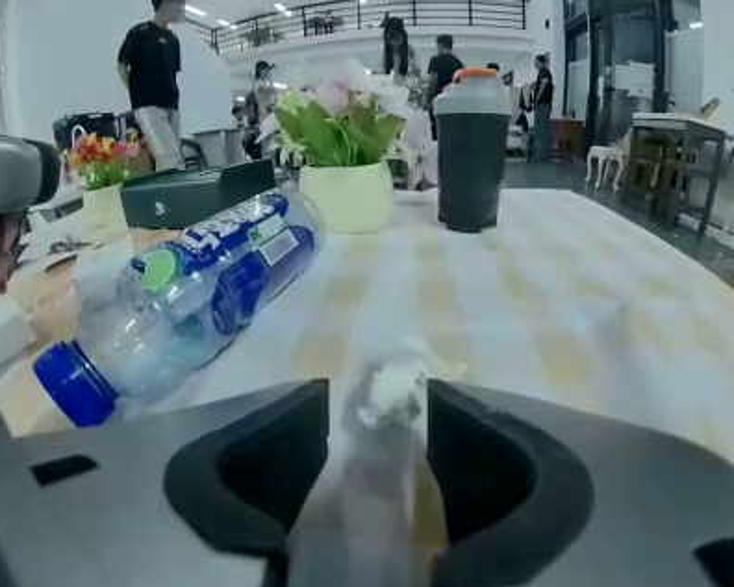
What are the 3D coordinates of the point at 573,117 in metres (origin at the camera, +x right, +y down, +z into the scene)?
(3.738, -3.005, 3.637)

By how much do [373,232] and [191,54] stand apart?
5.010 metres

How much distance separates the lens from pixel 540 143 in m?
3.691

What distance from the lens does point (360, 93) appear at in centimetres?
25.2

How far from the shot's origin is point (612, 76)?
245.3cm

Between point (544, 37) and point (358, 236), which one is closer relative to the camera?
point (358, 236)

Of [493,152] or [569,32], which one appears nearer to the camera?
[493,152]

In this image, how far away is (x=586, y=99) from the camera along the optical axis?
3.153 m

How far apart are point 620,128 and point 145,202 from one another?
497.1cm

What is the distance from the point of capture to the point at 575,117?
3.572 m

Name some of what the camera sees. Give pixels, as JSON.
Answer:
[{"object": "crumpled white tissue", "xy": [392, 393]}]

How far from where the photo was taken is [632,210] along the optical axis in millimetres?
1687

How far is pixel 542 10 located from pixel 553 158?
10.349 ft

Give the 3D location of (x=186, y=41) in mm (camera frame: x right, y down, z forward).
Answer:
(-2764, -3581, 2669)

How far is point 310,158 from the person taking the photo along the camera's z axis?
29.5 centimetres

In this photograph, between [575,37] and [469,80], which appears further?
[575,37]

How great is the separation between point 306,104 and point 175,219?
0.272 meters

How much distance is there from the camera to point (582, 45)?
2.822 meters
